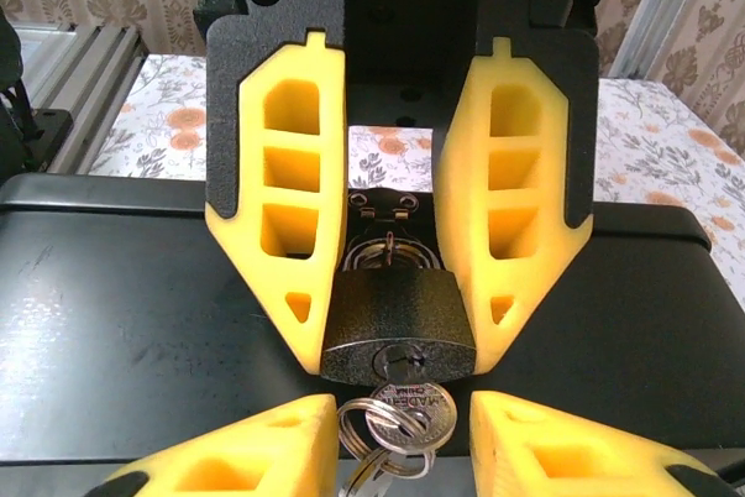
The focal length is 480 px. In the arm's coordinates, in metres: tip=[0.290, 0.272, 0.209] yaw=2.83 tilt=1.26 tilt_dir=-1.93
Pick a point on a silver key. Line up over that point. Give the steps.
Silver key: at (363, 491)
Spot straight below the gripper: (405, 416)
Error right in the image ≈ -0.007 m
Error up in the image ≈ -0.008 m
Image right, in the arm's axes = (cos(yaw), sin(yaw)) = (cos(2.83), sin(2.83)) = (-0.952, 0.307)
Image up, in the arm's axes = (-sin(yaw), cos(yaw)) = (-0.307, -0.952)
Move = error right × image right + error up × image up = -0.007 × (-0.952, 0.307) + (-0.008) × (-0.307, -0.952) = (0.009, 0.005) m
New position = tip + move = (0.290, 0.272) + (0.009, 0.005) = (0.299, 0.277) m
Length of the move = √(0.009² + 0.005²) = 0.010 m
Lined up already (within 0.02 m)? 0.010 < 0.02, so yes
